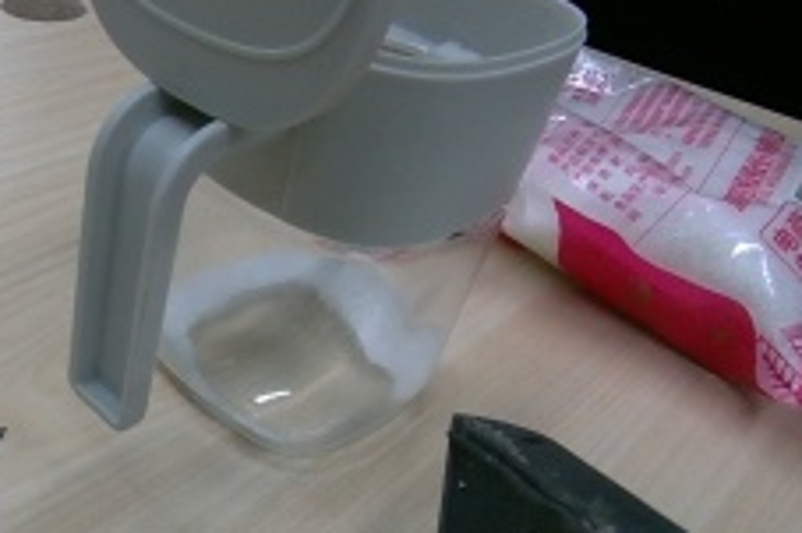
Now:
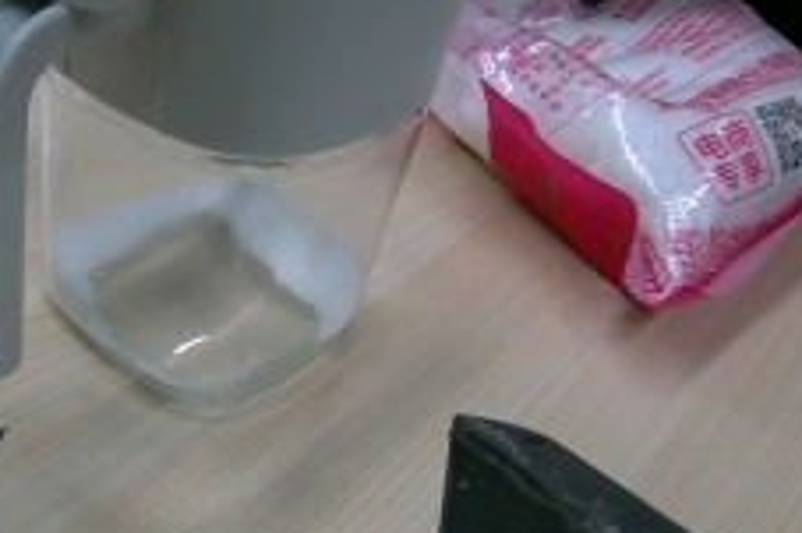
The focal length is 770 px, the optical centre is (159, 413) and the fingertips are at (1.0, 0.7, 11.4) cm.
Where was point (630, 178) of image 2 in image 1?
[730, 280]
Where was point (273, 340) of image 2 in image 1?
[354, 398]
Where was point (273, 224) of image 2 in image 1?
[358, 295]
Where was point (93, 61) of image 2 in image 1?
[233, 165]
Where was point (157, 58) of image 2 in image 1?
[289, 164]
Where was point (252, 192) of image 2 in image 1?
[341, 266]
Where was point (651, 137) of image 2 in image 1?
[738, 238]
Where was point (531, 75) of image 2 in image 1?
[600, 184]
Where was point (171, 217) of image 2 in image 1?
[262, 283]
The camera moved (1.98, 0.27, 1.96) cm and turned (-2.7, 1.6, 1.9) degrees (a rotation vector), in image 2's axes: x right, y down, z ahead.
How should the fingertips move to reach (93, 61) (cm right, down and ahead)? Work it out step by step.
In image 1: (233, 165)
Lens distortion: small
With the camera's turn undone = (233, 165) rotated by (2.7, -1.6, -1.9) degrees = (203, 123)
Parallax in x = 203 - 93 = 110 px
Pixels from centre = 203 - 159 = 44 px
Depth = (focal length * move right - pixels from centre * move ahead) / parallax = (770 * 1.98 - 44 * 1.96) / 110 = (1524.6 - 86.24) / 110 = 1438.36 / 110 = 13.1 cm
Right of the camera = (x - centre x) * depth / focal length = (93 - 159) * 13.1 / 770 = -1.1 cm
Down from the camera = (y - centre y) * depth / focal length = (61 - 413) * 13.1 / 770 = -6.0 cm
From the fingertips = (right, down, depth) - fingertips = (-1.1, -6.0, 13.1) - (1.0, 0.7, 11.4) = (-2.1, -6.7, 1.7) cm
Between the fingers? no
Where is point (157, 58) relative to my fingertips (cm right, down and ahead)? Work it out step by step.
In image 1: (289, 164)
Lens distortion: small
With the camera's turn undone = (289, 164) rotated by (2.7, -1.6, -1.9) degrees = (260, 121)
Parallax in x = 260 - 157 = 103 px
Pixels from centre = 260 - 159 = 101 px
Depth = (focal length * move right - pixels from centre * move ahead) / parallax = (770 * 1.98 - 101 * 1.96) / 103 = (1524.6 - 197.96) / 103 = 1326.64 / 103 = 12.9 cm
Right of the camera = (x - centre x) * depth / focal length = (157 - 159) * 12.9 / 770 = 0.0 cm
Down from the camera = (y - centre y) * depth / focal length = (58 - 413) * 12.9 / 770 = -5.9 cm
From the fingertips = (right, down, depth) - fingertips = (0.0, -5.9, 12.9) - (1.0, 0.7, 11.4) = (-1.0, -6.6, 1.5) cm
Between the fingers? no
